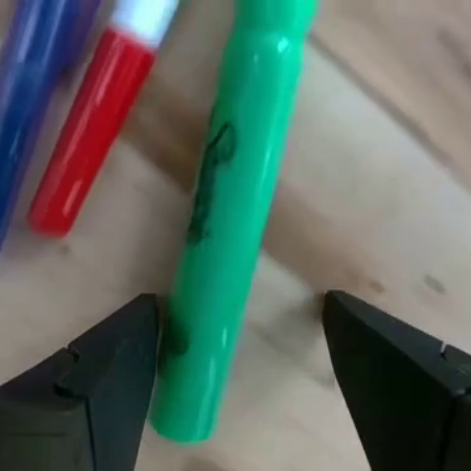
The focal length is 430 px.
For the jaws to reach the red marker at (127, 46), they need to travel 2.6 centimetres to the left, 6.2 centimetres up and 0.3 centimetres back.
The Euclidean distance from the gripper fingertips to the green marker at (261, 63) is 5.9 centimetres.
